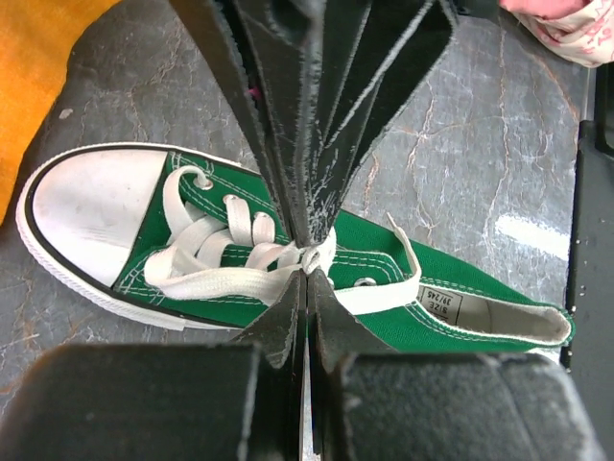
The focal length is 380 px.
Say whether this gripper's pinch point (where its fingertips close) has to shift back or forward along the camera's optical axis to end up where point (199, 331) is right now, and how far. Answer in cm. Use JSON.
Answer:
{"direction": "forward", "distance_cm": 5.3}

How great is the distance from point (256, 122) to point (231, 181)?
10.5 centimetres

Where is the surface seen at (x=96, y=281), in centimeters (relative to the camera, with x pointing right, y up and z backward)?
(-9.6, -2.2, -16.5)

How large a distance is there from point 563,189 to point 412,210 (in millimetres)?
141

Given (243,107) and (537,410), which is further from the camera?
(243,107)

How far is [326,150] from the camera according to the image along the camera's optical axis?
0.331 feet

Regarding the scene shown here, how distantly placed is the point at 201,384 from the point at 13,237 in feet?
0.708

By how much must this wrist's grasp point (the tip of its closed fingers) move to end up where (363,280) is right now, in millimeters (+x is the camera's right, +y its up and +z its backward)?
(23, -2, -10)

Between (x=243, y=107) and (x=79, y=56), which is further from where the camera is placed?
(x=79, y=56)

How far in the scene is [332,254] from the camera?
0.157 m

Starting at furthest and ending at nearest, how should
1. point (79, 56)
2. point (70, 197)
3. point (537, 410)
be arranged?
point (79, 56) > point (70, 197) > point (537, 410)

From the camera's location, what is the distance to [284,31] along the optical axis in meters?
0.067

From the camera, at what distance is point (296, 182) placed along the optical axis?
10.1cm

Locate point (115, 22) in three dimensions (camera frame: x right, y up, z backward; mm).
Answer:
(-126, 134, -238)

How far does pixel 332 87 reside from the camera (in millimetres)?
87

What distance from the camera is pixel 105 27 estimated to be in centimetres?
23.5

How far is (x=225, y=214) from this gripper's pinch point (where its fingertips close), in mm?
53

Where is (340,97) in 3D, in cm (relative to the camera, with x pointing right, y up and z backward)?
(0.7, 3.3, -9.3)

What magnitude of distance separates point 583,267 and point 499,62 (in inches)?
7.13

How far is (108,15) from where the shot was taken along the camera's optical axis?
238 mm

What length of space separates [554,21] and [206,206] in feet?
1.017

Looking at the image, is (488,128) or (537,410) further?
(488,128)

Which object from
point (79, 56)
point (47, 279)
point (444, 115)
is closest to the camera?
point (47, 279)

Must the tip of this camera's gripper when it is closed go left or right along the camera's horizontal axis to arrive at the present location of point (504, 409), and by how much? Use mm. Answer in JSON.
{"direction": "right", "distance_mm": 17}

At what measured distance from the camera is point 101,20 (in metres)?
0.236

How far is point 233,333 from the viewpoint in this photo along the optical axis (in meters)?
0.206

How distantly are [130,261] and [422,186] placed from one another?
19.2cm
